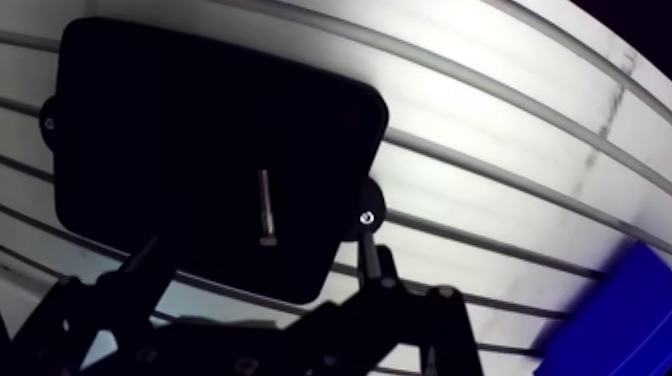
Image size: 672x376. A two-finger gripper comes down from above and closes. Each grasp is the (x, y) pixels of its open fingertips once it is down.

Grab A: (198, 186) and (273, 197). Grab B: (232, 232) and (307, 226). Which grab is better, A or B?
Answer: B

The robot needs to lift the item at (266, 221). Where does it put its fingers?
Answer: [[232, 222], [305, 236]]

